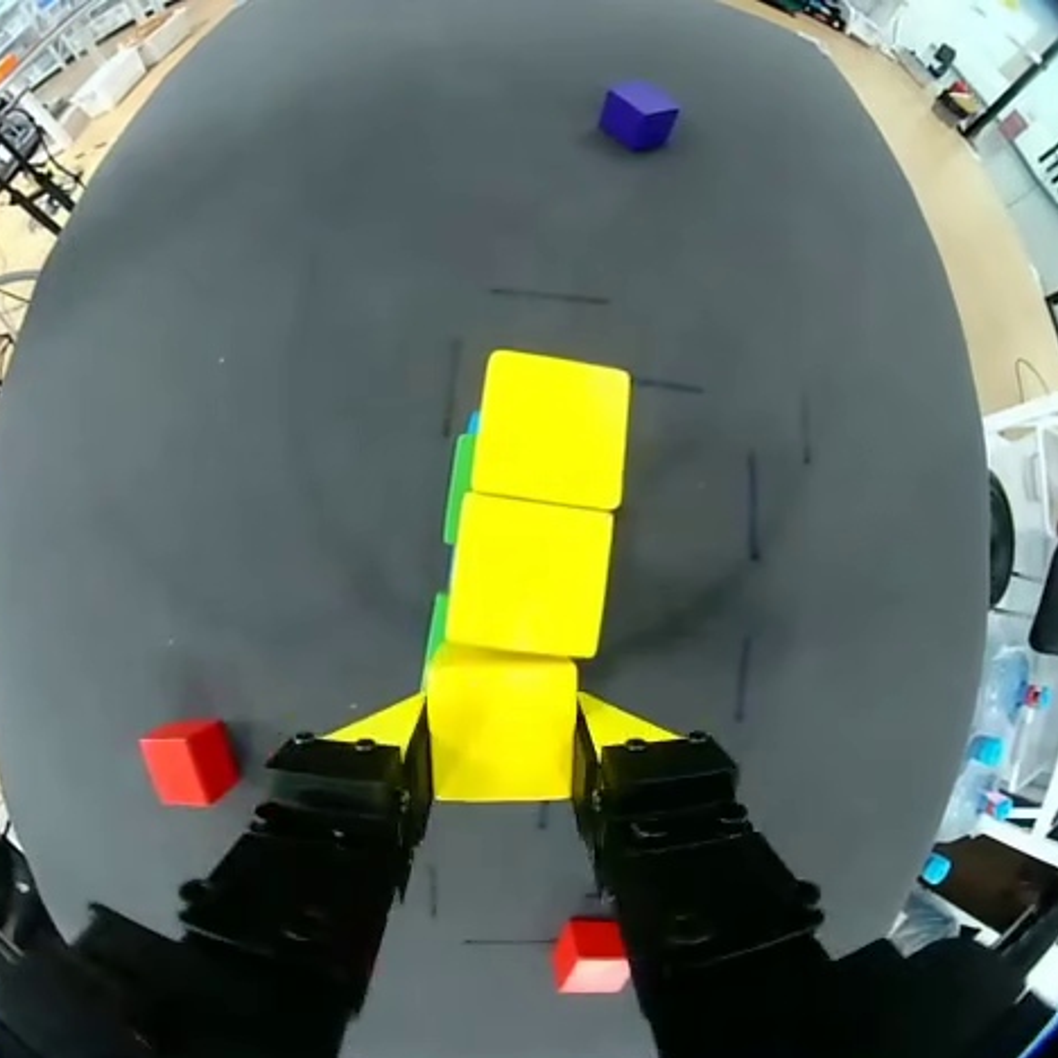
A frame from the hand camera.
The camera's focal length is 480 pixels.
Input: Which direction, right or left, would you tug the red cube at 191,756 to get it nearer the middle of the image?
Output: Right.
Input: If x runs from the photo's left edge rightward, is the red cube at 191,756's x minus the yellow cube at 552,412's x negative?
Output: Yes.
